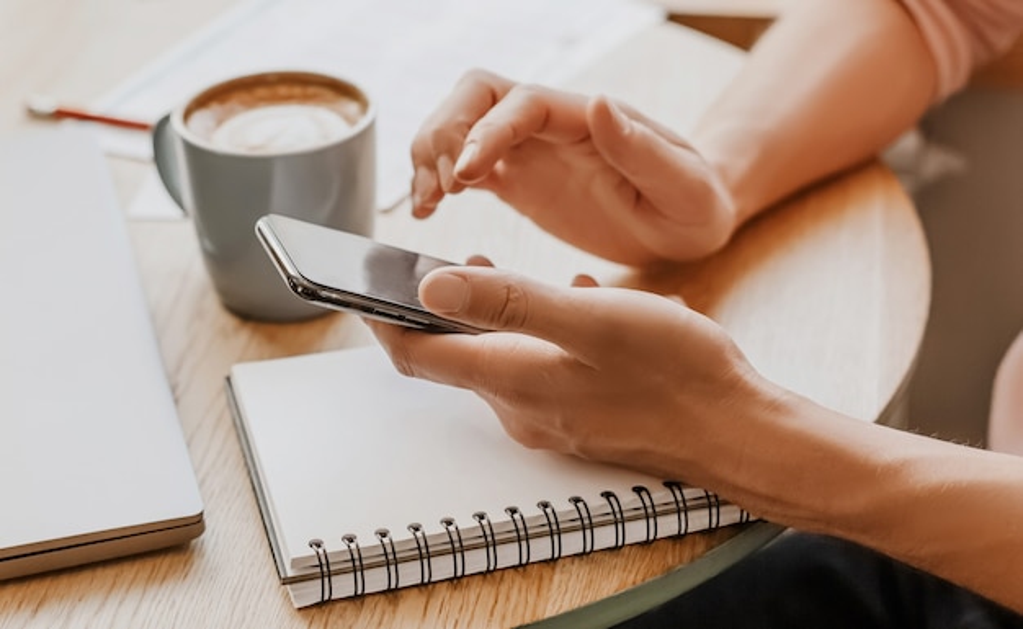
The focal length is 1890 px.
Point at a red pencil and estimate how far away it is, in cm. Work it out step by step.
Position in the image: (80, 115)
Edge pixels: (26, 103), (151, 128)
Apparent size = sqrt((151 - 26)^2 + (128 - 103)^2) = 127 px
Real size: about 6.3 cm
Distance = focal length * real size / apparent size = 1890 * 6.3 / 127 = 93.8 cm
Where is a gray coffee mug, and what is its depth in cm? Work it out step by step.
Position in the image: (267, 187)
Edge pixels: (221, 301), (316, 75)
Apparent size = sqrt((316 - 221)^2 + (301 - 75)^2) = 245 px
Real size: about 10.2 cm
Distance = focal length * real size / apparent size = 1890 * 10.2 / 245 = 78.7 cm
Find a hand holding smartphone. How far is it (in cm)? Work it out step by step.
Position in the image: (353, 273)
Edge pixels: (257, 232), (484, 330)
Apparent size = sqrt((484 - 257)^2 + (330 - 232)^2) = 247 px
Real size: about 9.3 cm
Distance = focal length * real size / apparent size = 1890 * 9.3 / 247 = 71.2 cm
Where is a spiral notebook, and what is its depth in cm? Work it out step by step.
Position in the image: (424, 482)
Edge pixels: (242, 443), (747, 517)
Apparent size = sqrt((747 - 242)^2 + (517 - 443)^2) = 510 px
Real size: about 19.3 cm
Distance = focal length * real size / apparent size = 1890 * 19.3 / 510 = 71.5 cm
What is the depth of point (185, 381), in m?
0.782
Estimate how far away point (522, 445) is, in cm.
73.2
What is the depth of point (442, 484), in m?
0.712
